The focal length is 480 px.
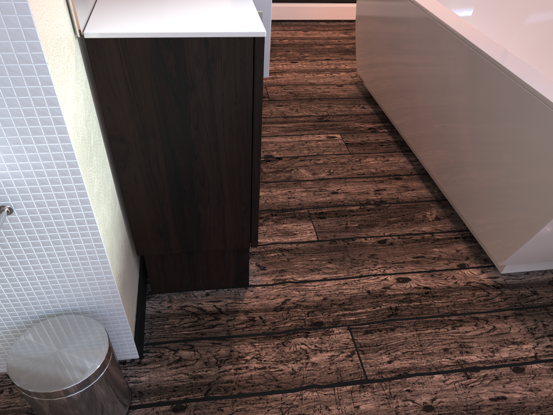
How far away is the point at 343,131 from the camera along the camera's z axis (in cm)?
252

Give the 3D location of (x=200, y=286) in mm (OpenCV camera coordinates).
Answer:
(-256, 201, 1603)

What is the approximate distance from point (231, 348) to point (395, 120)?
149 centimetres

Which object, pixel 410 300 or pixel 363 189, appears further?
pixel 363 189

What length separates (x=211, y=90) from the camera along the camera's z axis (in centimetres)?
108

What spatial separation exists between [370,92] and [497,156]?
4.71 feet

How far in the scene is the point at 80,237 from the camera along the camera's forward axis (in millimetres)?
1017

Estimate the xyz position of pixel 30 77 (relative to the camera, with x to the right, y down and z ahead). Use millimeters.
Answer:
(-390, -236, 759)

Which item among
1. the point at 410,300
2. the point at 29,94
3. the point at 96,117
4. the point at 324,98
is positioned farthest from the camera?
the point at 324,98

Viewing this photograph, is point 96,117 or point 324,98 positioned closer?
point 96,117

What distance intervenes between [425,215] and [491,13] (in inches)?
56.3

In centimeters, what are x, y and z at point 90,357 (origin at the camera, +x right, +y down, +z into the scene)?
(-41, 29, 107)

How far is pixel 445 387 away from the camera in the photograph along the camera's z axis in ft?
4.54

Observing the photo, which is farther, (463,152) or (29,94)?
(463,152)

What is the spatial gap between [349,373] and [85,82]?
1038 mm

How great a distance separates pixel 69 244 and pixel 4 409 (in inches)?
23.0

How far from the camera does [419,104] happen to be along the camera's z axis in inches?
81.8

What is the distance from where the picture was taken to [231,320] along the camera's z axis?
5.01 feet

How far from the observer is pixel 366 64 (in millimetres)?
2705

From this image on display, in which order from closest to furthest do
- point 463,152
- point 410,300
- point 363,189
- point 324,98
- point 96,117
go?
1. point 96,117
2. point 410,300
3. point 463,152
4. point 363,189
5. point 324,98

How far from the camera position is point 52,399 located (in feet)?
3.38

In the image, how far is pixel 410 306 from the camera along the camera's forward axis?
1605 millimetres

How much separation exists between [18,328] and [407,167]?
1.74m
